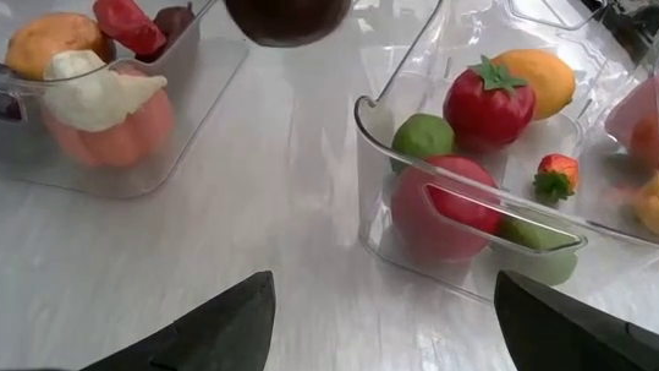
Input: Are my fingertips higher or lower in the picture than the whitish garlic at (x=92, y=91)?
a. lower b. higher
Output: a
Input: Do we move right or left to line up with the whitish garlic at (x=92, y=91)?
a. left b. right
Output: a
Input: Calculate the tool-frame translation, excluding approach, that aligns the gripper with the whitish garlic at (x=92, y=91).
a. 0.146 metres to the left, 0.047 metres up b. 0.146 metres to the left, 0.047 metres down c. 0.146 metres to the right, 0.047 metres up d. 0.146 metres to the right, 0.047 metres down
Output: a
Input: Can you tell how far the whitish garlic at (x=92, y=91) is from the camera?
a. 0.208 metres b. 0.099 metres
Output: a
